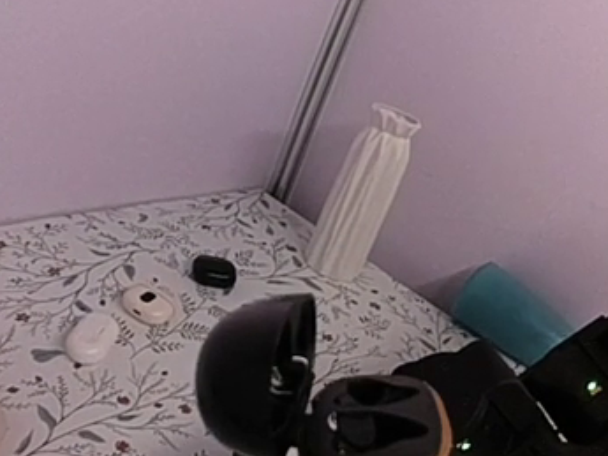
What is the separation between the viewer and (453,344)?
77.9cm

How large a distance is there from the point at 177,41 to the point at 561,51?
0.51m

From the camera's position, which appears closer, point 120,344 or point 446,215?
point 120,344

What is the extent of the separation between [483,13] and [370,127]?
0.26 m

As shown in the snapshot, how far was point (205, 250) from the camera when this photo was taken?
30.62 inches

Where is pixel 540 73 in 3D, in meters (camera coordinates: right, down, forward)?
(0.325, -0.216, 0.771)

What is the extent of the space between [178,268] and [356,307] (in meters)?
0.24

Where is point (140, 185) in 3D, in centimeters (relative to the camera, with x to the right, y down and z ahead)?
(-22.7, -5.7, 81.2)

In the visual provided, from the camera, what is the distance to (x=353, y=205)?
78.4 centimetres

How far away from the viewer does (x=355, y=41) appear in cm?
94.3

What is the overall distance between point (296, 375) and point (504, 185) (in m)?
0.78

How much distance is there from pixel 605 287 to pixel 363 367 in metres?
0.37

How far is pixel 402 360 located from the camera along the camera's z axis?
2.310ft

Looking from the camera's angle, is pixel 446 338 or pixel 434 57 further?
pixel 434 57

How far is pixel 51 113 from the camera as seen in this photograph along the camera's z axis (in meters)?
0.64

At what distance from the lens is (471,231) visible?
0.87 meters

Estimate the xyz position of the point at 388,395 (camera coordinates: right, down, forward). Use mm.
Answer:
(13, 26, 89)

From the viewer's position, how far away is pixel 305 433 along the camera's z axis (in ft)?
0.27

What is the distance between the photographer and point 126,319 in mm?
594

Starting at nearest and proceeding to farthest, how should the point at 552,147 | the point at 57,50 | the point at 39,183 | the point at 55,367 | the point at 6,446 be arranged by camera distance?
the point at 6,446
the point at 55,367
the point at 57,50
the point at 39,183
the point at 552,147

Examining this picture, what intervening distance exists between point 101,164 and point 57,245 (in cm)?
12.9

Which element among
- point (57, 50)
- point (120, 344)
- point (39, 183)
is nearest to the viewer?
point (120, 344)

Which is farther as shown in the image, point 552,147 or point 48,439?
point 552,147
